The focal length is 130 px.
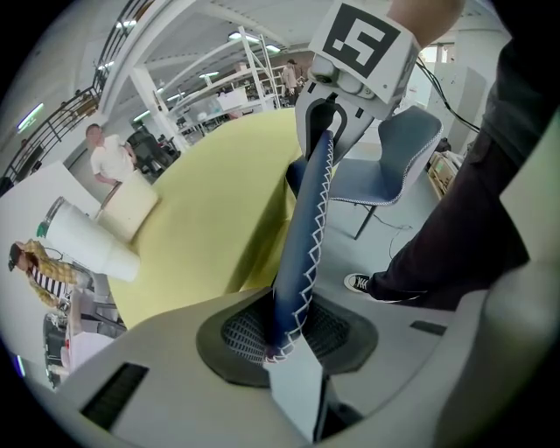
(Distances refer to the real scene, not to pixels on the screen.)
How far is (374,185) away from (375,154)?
1667 mm

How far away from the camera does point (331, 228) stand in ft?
3.422

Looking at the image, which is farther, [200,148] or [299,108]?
[200,148]

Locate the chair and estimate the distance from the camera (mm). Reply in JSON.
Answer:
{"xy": [301, 235], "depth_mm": 101}

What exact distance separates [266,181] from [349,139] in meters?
0.187

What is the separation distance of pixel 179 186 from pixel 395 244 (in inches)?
53.89

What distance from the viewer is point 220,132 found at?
0.666 m

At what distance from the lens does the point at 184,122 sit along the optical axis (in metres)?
1.795

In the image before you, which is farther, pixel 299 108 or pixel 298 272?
pixel 299 108

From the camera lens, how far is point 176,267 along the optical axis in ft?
0.674

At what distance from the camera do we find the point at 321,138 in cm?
15.9

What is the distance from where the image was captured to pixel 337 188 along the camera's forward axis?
67.8 cm

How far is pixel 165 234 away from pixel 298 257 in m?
0.341

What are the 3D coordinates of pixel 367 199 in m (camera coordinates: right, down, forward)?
(0.425, -0.108, 0.590)

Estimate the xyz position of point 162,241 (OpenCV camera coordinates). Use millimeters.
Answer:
(-288, 49, 253)

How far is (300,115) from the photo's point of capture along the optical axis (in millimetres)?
151

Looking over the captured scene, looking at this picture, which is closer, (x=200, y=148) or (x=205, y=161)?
(x=205, y=161)

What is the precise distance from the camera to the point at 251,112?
59.15 inches
